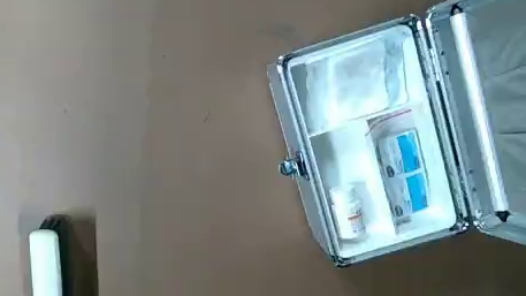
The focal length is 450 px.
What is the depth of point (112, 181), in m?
0.62
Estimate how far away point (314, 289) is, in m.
0.63
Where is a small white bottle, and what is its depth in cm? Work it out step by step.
Pixel: (344, 196)
Edges: (343, 186), (354, 239)
Apparent span = √((354 - 343)² + (239 - 186)²) = 54 px
Physical span ≈ 6.1 cm
Distance = focal length × physical span / apparent span = 450 × 6.1 / 54 = 50.8 cm
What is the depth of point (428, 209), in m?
0.51
